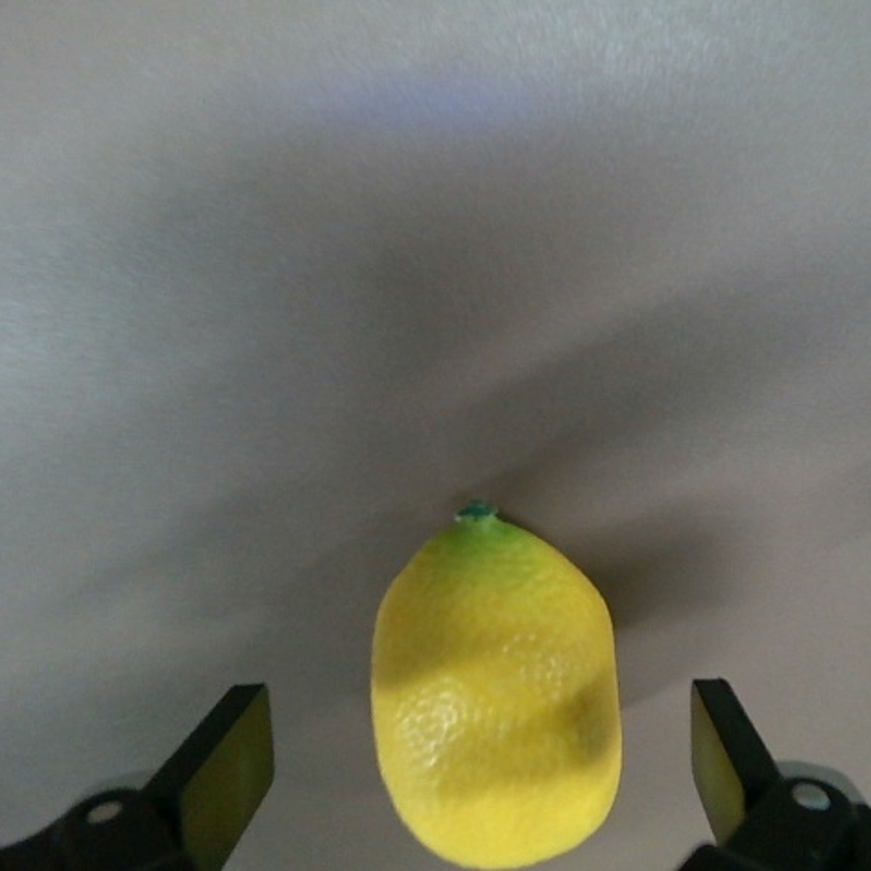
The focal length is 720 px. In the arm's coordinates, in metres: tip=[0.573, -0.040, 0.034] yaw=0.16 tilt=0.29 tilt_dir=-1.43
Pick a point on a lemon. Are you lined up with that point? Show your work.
Lemon: at (495, 700)
Spot straight below the gripper: (483, 690)
Offset right in the picture ~ 0.003 m
Offset up in the picture ~ 0.007 m
Picture right, in the arm's axes = (cos(yaw), sin(yaw)) = (cos(0.16), sin(0.16)) = (0.987, 0.159)
Picture up, in the arm's axes = (-sin(yaw), cos(yaw)) = (-0.159, 0.987)
Move = offset right * picture right + offset up * picture up = 0.003 * (0.987, 0.159) + 0.007 * (-0.159, 0.987) = (0.002, 0.007) m
Target = tip + move = (0.573, -0.040) + (0.002, 0.007) = (0.575, -0.033) m
Distance to move = sqrt(0.002**2 + 0.007**2) = 0.007 m
Lined up (within 0.02 m)? 0.007 < 0.02, so yes
